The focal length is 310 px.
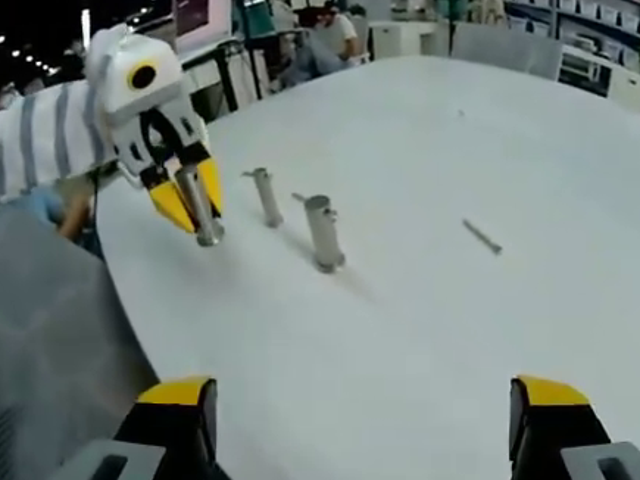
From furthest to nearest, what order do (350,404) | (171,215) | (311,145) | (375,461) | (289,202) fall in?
1. (311,145)
2. (289,202)
3. (171,215)
4. (350,404)
5. (375,461)

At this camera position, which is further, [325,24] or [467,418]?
[325,24]

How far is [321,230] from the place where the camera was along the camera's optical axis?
9.31 inches

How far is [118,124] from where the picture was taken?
22.0cm

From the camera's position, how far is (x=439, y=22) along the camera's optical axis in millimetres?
3091

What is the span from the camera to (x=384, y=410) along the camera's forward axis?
0.550ft

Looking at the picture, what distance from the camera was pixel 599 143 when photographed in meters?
0.37

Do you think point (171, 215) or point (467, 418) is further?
point (171, 215)

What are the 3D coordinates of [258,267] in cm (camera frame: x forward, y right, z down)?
(28.1, -5.7, 2.5)

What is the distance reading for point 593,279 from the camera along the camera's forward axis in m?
0.20

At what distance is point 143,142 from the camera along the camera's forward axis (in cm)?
22.8

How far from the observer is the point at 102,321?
0.25 metres

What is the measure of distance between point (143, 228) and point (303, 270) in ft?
0.83

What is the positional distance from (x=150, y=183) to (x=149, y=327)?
127mm

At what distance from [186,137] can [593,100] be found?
98.4 centimetres

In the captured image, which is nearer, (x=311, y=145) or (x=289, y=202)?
(x=289, y=202)

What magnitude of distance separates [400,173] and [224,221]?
0.707ft

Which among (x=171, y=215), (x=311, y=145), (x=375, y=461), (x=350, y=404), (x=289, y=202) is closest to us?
(x=375, y=461)

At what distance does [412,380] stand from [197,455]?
0.478 ft

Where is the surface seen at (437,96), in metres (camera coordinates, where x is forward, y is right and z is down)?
(0.582, 0.243, -0.309)

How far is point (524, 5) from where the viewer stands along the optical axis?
9.714ft

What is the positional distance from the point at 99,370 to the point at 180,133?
21.5 cm

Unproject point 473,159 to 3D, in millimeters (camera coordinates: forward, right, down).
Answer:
(366, 198, -107)
